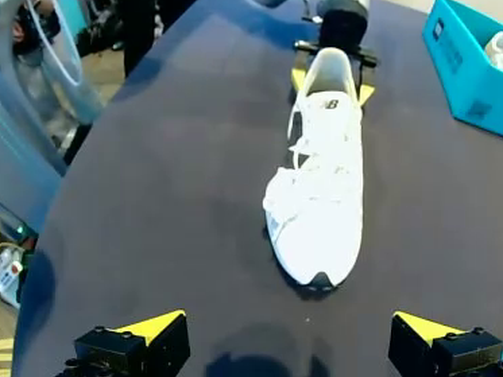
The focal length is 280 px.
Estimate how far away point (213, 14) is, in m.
0.58
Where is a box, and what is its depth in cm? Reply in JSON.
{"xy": [488, 98], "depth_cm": 39.0}
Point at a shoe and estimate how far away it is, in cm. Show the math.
Position in the image: (312, 202)
Endpoints: (278, 169), (362, 169)
Span in the image = 362 - 278 = 84 px
Physical span ~ 9.0 cm
Depth = focal length * physical span / span in the image = 280 * 9.0 / 84 = 30.0 cm
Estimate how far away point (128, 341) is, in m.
0.07
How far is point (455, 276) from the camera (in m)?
0.32
